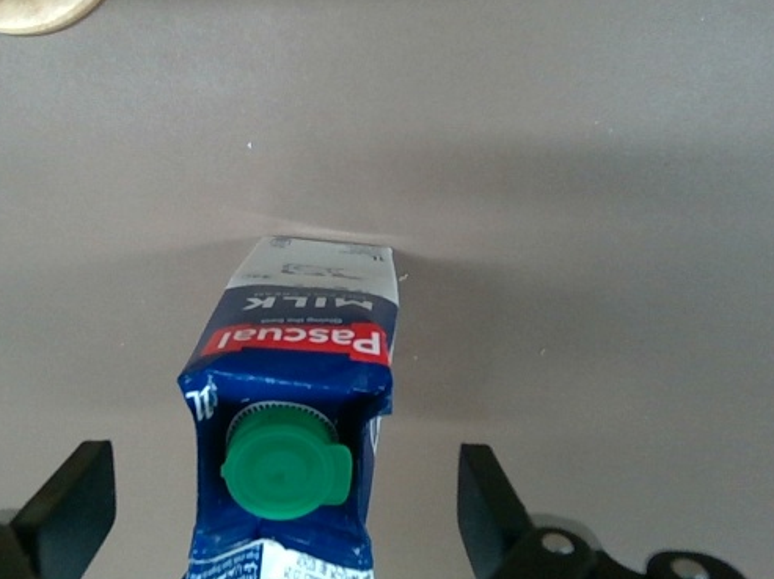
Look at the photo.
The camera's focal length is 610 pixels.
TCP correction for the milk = 0.0 centimetres right, then 0.9 centimetres up
